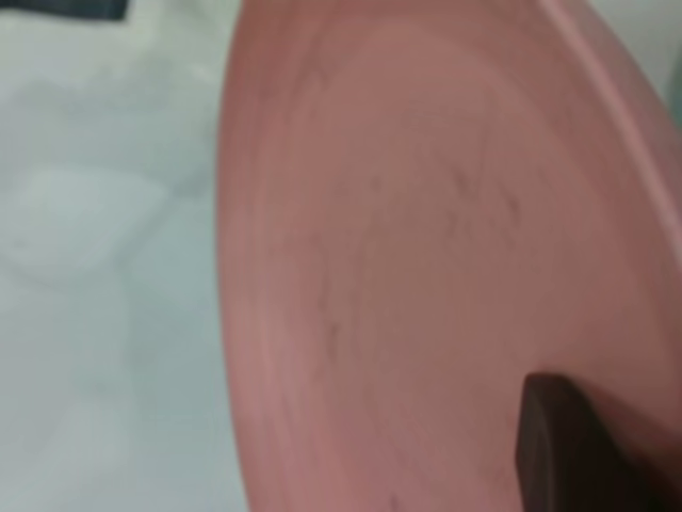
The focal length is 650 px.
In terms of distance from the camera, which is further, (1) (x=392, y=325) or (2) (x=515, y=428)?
(1) (x=392, y=325)

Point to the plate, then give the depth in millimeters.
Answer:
(425,244), 169 millimeters

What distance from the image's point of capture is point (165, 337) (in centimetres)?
35.3

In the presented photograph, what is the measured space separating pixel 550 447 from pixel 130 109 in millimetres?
388

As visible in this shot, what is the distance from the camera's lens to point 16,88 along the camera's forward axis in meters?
0.48

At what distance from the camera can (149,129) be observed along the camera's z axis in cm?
41.2

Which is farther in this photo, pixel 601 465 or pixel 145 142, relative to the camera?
pixel 145 142

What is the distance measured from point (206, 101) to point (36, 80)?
160mm

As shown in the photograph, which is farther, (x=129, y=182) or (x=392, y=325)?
(x=129, y=182)

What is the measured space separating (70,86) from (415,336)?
1.225ft

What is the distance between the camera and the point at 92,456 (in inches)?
13.48

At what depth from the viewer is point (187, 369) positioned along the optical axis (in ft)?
1.12

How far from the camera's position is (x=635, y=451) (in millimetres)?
105

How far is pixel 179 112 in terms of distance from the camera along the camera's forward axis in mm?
407

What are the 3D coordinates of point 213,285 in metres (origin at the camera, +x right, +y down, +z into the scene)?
(-0.066, 0.013, 0.352)

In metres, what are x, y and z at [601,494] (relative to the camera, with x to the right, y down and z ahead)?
(0.035, 0.030, 0.086)

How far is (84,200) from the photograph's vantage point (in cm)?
41.3

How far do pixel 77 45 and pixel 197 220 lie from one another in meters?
0.19
